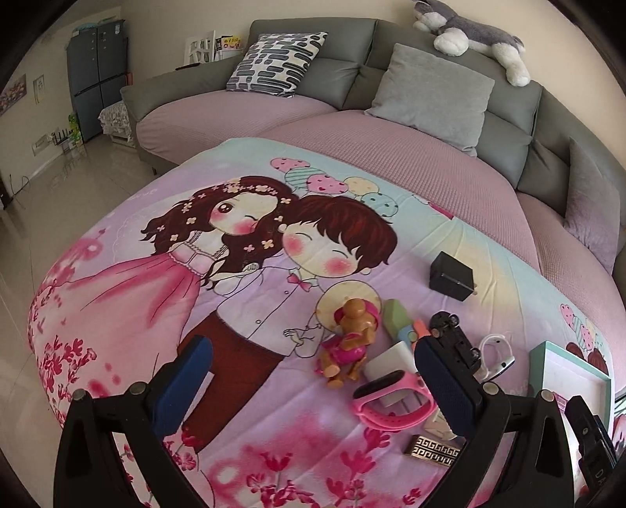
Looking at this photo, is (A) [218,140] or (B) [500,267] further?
(A) [218,140]

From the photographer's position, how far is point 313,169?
15.02 inches

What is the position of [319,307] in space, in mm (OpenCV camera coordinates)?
(7, 37, 234)

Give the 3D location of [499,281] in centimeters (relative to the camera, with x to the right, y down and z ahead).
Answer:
(27.3, 1.7, 27.3)

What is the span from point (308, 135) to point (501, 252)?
19.14 inches

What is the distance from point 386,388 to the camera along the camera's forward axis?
0.15 metres

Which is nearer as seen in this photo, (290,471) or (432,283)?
(290,471)

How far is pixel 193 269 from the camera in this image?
0.24m

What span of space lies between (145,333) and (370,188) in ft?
1.21

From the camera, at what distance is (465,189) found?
439 mm

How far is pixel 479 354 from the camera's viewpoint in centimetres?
18.4

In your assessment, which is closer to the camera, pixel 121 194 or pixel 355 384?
pixel 355 384

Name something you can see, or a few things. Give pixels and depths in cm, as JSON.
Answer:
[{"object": "pink wristband", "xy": [393, 400], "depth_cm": 16.1}, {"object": "brown doll", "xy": [349, 344], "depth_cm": 17.3}, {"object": "black toy car", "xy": [454, 338], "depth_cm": 19.9}]

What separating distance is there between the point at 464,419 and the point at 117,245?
36.8cm

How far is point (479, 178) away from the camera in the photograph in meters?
0.50

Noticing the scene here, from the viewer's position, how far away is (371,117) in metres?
0.66

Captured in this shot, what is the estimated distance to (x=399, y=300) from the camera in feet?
0.80

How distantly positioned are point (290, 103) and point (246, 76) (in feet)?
1.03
